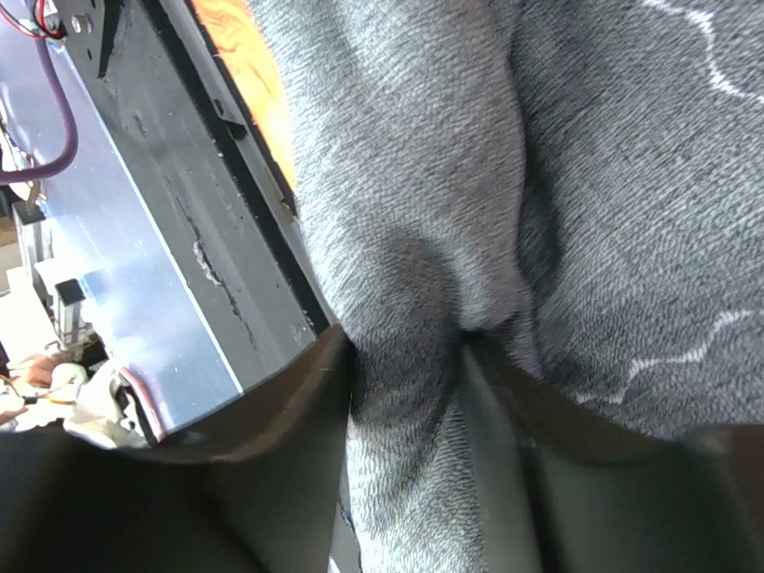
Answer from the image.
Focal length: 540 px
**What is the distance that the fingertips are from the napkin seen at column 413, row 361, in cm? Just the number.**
2.8

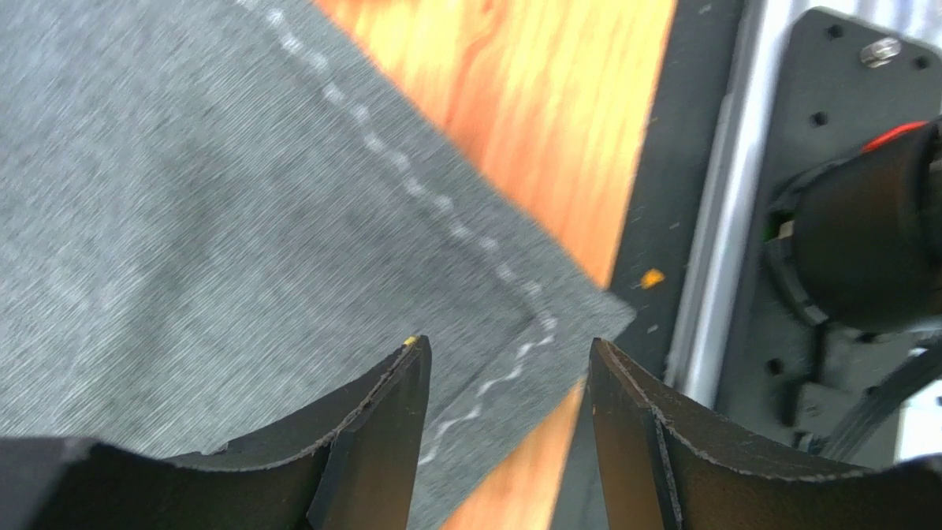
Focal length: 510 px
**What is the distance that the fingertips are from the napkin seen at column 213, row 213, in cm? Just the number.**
11.4

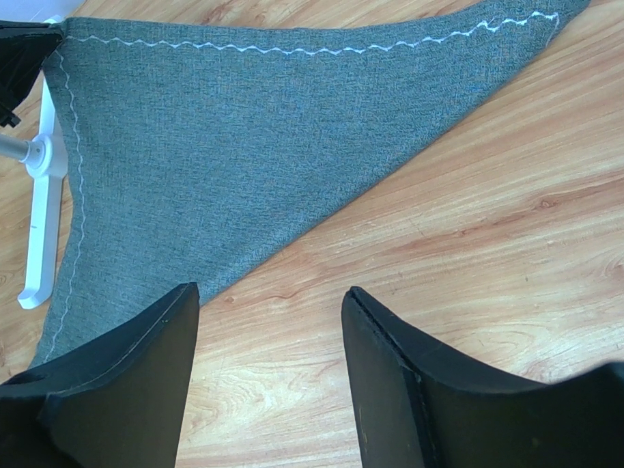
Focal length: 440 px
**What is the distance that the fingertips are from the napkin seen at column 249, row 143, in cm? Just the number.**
29.1

